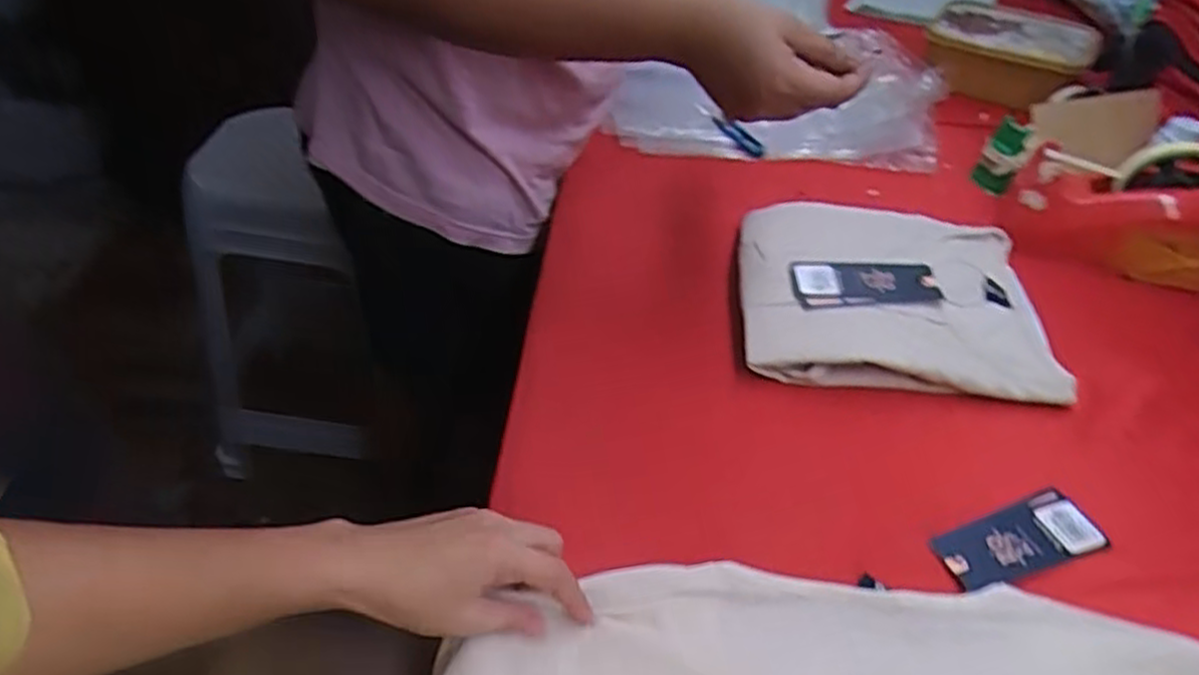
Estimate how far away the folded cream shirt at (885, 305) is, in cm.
66.0
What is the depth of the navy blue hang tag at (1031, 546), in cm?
50.8
